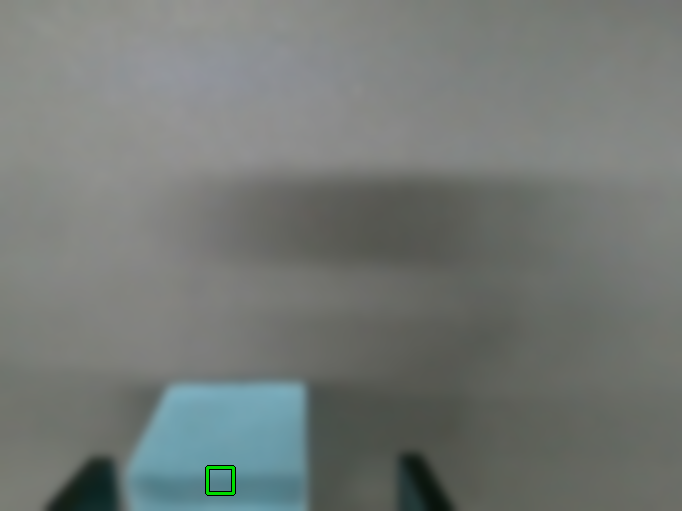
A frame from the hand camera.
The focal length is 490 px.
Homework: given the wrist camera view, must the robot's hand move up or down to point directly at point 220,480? Up, in the image.
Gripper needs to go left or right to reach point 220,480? Going by the photo, left.
